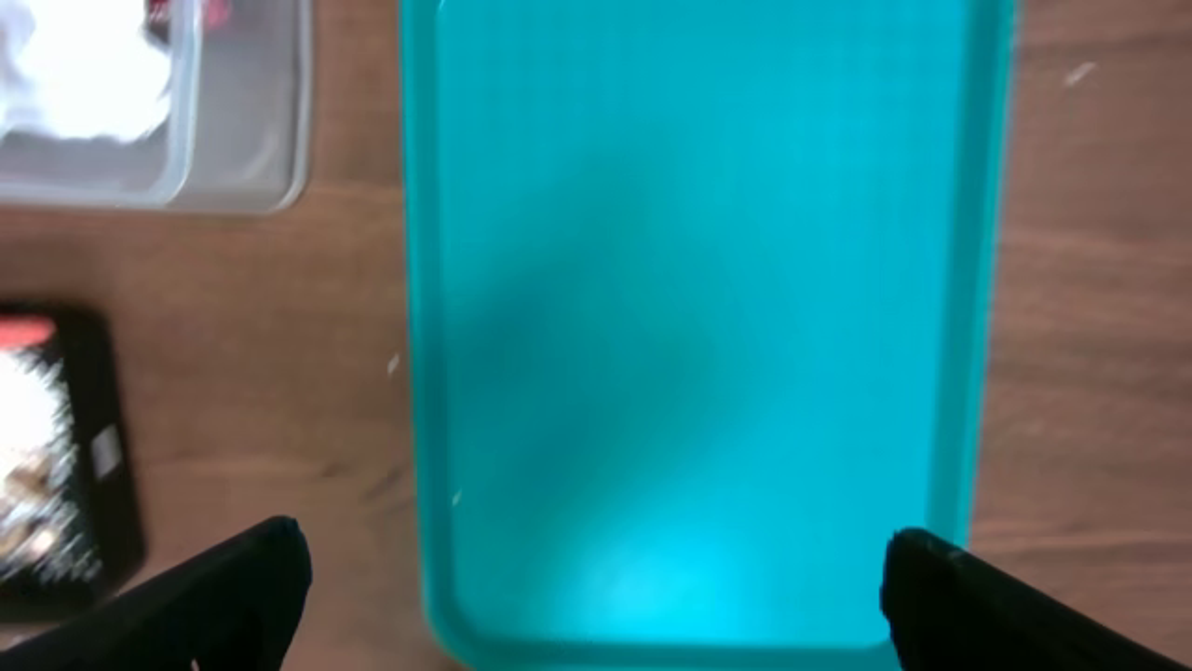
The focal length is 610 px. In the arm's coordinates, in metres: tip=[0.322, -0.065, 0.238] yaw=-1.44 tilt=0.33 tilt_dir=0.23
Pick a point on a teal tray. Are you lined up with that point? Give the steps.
Teal tray: at (701, 166)
Spot straight below the gripper: (610, 343)
Gap right in the image ≈ 0.047 m
Gap up in the image ≈ 0.096 m
Image right, in the arm's axes = (cos(yaw), sin(yaw)) = (cos(-1.44), sin(-1.44)) = (0.130, -0.991)
Image up, in the arm's axes = (-sin(yaw), cos(yaw)) = (0.991, 0.130)
Move = gap right * image right + gap up * image up = 0.047 * (0.130, -0.991) + 0.096 * (0.991, 0.130) = (0.101, -0.034) m
Target = tip + move = (0.322, -0.065) + (0.101, -0.034) = (0.423, -0.099) m
Distance to move = sqrt(0.101^2 + (-0.034)^2) = 0.107 m
Lined up (within 0.02 m)? 0.107 >= 0.02, so no
